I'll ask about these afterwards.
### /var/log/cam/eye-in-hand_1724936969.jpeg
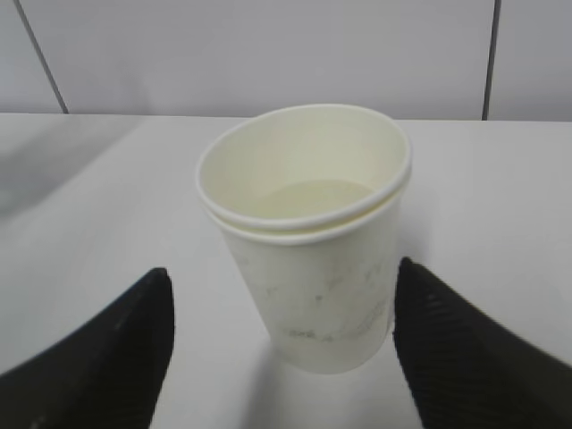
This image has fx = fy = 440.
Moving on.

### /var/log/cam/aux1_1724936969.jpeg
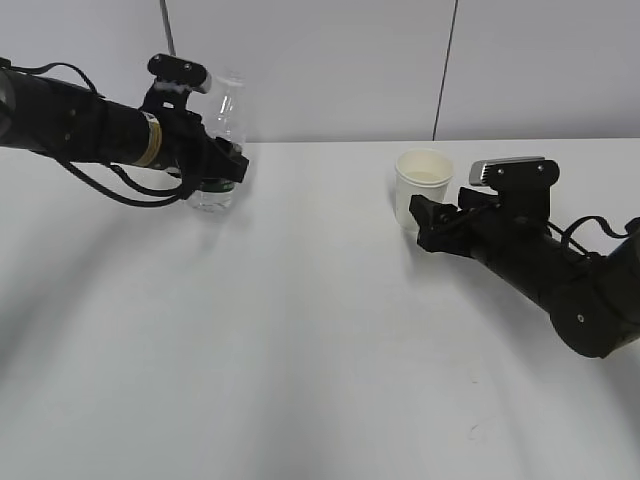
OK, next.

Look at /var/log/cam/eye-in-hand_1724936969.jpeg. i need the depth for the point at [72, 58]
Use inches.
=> 16.9 inches
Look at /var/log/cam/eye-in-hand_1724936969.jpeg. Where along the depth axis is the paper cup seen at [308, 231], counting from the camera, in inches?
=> 4.9 inches
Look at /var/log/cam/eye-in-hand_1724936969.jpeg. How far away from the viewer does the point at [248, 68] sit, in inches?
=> 14.6 inches
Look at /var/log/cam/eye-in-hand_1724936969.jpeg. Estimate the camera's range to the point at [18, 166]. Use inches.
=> 15.1 inches
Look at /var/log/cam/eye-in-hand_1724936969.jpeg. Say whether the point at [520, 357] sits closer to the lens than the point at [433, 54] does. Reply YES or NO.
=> YES
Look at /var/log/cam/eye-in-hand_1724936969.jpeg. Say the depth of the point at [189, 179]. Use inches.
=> 12.6 inches
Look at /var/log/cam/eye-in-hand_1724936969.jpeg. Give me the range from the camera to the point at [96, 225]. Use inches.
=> 11.4 inches
